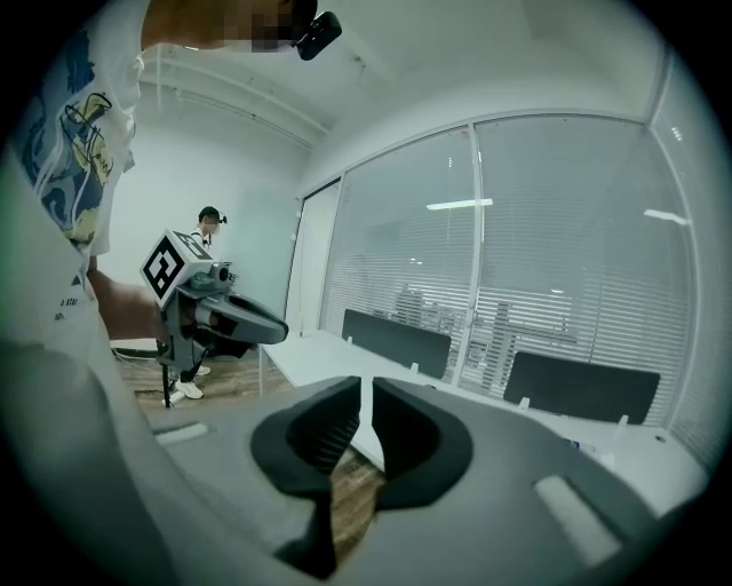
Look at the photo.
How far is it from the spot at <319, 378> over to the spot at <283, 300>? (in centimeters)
Somewhere around 180.1 cm.
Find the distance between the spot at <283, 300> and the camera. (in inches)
I'd estimate 87.1 in.
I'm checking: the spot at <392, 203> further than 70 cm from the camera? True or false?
True
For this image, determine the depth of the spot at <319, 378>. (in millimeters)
689 mm.
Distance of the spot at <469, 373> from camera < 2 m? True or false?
True
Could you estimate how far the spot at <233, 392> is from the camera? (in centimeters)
Roughly 128.4 cm.
